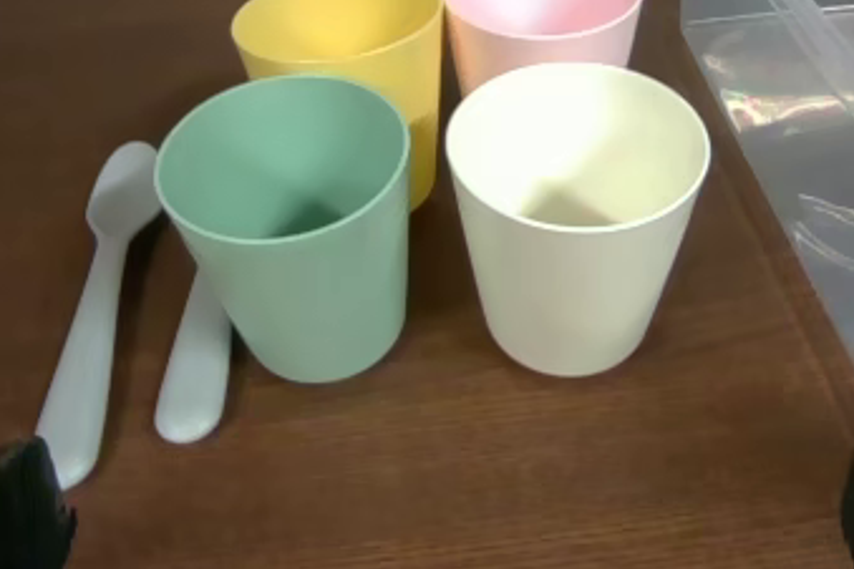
Does the cup come before or after the image centre in a right-to-left scan?
=> after
In a sideways sweep starting at the far right edge of the camera view, does the gripper line up with the cup before or after its current spot?
=> after
